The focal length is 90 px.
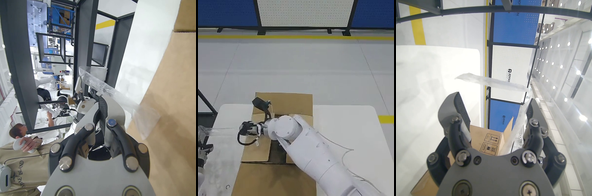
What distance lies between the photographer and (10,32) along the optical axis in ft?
1.076

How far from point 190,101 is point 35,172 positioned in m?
0.863

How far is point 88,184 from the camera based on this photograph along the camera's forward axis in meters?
0.047

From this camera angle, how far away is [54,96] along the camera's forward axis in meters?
1.408

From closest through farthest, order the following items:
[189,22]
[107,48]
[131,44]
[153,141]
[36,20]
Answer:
[189,22] < [153,141] < [131,44] < [107,48] < [36,20]

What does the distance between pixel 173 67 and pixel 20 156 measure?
0.977m

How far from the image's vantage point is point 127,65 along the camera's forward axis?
14.64 inches

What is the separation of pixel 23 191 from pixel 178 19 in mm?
1036

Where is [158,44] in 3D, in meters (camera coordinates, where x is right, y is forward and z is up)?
(0.177, 0.244, 0.155)

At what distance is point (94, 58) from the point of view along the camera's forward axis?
172.1cm

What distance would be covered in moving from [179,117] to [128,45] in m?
0.364

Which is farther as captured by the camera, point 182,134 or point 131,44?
point 131,44

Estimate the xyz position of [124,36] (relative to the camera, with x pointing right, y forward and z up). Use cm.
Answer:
(20.4, 68.4, 48.7)

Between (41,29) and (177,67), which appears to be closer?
(177,67)

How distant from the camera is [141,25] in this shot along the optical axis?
287 millimetres

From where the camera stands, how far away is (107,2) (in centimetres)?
141.5

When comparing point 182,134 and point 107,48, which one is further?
point 107,48

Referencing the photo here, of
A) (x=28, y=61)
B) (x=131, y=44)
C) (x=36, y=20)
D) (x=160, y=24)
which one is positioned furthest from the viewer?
(x=36, y=20)

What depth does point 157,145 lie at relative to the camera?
0.326 feet

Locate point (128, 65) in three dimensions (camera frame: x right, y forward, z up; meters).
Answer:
(0.124, 0.366, 0.132)

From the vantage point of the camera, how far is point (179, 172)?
0.077 m

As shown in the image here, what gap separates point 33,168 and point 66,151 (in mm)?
799

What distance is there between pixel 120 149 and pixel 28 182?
85.1 cm
